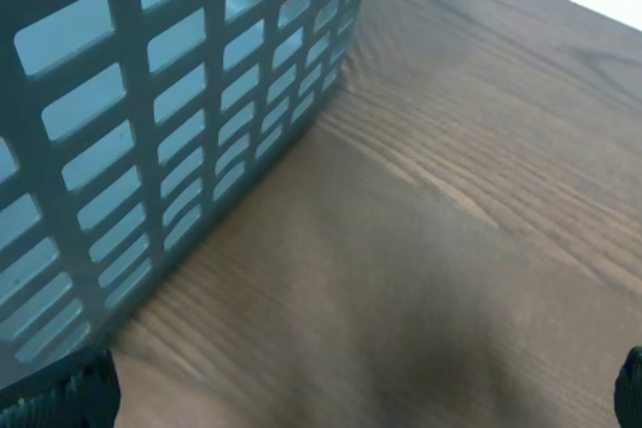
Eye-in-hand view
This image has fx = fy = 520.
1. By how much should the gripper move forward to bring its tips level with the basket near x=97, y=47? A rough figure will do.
6 cm
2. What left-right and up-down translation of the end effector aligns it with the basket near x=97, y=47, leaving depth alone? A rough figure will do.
Left 7 cm, then up 5 cm
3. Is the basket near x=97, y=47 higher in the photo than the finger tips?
Yes
